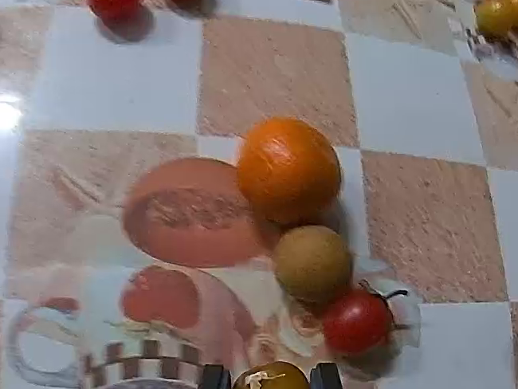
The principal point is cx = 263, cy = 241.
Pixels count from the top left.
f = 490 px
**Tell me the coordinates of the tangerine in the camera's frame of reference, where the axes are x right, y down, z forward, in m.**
0.005, -0.025, 0.150

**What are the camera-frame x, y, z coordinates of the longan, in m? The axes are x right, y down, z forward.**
0.013, 0.004, 0.153

